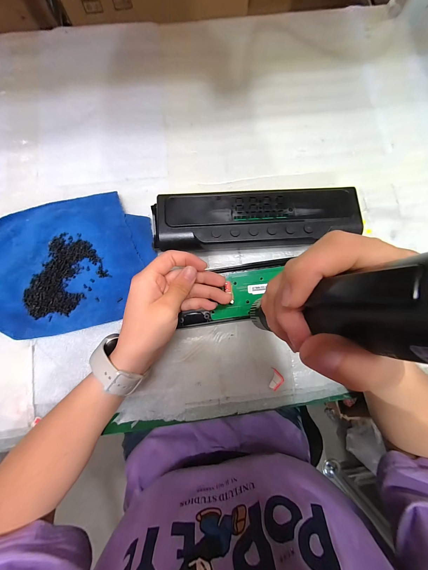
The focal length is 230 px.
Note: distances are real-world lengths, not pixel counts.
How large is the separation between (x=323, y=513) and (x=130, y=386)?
0.676ft

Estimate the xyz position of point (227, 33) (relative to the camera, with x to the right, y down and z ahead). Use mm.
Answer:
(20, -383, 349)

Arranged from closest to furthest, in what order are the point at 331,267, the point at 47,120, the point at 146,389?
the point at 331,267 < the point at 146,389 < the point at 47,120

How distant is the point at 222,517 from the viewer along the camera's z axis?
0.696 feet

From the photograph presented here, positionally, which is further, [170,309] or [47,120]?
[47,120]

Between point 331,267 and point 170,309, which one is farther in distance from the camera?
point 170,309

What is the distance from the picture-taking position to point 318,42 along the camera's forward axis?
1.181ft

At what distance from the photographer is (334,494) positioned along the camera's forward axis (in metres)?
0.223

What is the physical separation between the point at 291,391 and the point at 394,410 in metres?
0.103

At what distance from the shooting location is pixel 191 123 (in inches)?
13.16

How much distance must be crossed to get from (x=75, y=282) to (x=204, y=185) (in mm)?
212

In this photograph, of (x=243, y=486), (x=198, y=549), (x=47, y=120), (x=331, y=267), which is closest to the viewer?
(x=331, y=267)

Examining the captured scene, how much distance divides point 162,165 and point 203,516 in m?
0.402

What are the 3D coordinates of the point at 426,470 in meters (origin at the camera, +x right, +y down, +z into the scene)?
(0.201, 0.176, 0.218)

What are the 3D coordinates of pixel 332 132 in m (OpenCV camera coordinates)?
(0.174, -0.224, 0.337)

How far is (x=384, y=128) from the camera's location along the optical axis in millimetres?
337

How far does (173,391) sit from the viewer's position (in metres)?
0.277

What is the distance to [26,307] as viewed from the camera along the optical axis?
0.282m

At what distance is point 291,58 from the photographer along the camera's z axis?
1.171 feet

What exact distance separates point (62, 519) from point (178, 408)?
3.811ft

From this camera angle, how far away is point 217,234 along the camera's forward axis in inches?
10.52

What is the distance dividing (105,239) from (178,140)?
0.575ft

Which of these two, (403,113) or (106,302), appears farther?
(403,113)
